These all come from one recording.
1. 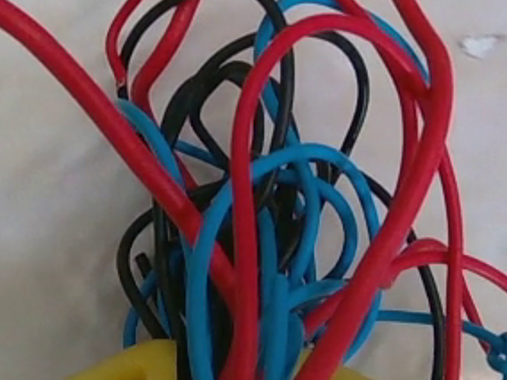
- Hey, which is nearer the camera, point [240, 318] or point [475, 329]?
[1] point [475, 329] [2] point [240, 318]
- 2
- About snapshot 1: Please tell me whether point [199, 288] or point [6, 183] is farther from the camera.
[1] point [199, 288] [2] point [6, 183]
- 2
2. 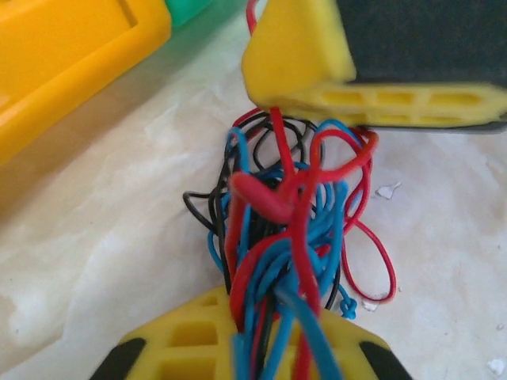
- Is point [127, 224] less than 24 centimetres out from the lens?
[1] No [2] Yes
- 2
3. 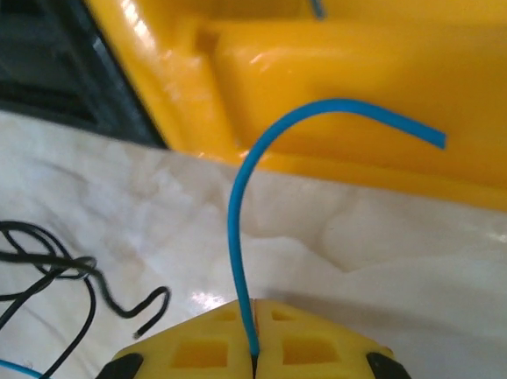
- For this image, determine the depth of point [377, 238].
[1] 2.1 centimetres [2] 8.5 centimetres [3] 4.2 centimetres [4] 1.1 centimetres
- 2
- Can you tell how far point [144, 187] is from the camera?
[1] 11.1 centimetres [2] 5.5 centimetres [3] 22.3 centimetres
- 1
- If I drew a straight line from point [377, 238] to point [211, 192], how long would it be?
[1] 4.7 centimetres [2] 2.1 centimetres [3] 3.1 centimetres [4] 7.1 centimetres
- 1
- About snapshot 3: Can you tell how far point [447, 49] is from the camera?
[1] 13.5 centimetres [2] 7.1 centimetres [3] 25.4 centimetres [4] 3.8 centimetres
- 4
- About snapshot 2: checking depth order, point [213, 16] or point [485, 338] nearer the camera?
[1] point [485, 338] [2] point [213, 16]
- 1
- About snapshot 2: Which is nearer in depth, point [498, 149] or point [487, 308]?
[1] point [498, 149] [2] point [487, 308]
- 2
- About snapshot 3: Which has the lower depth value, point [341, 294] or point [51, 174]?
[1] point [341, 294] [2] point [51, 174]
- 1
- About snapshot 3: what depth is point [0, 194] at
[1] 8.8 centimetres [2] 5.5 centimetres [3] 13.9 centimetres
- 3
